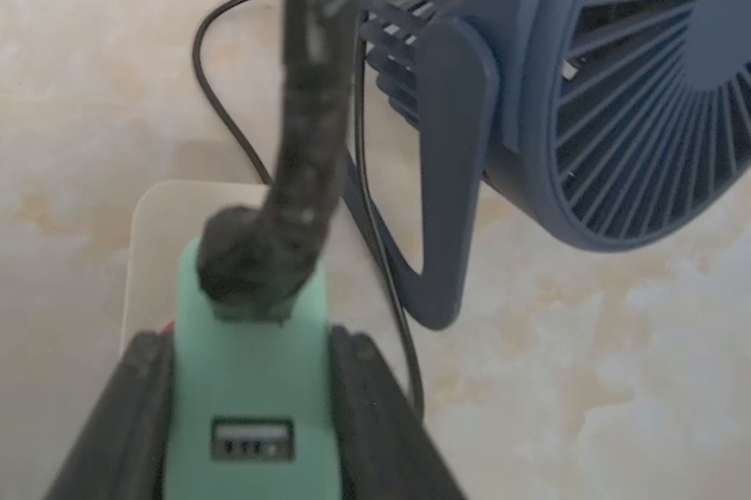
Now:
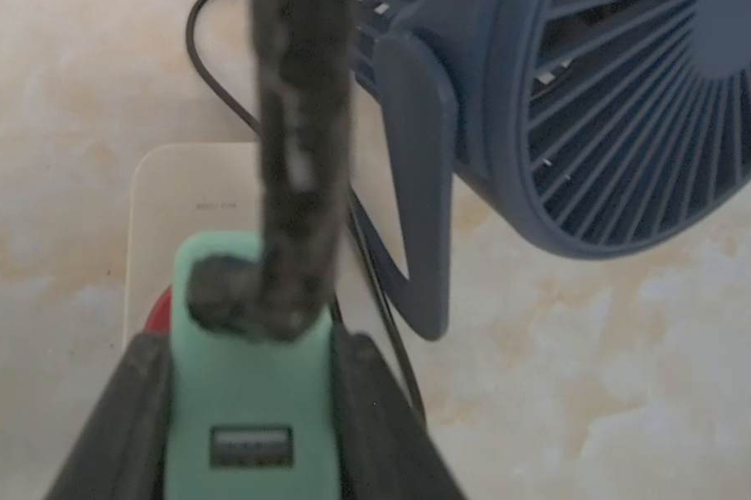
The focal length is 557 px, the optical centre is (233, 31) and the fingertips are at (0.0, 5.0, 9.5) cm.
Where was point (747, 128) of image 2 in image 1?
[720, 143]
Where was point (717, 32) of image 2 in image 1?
[703, 48]
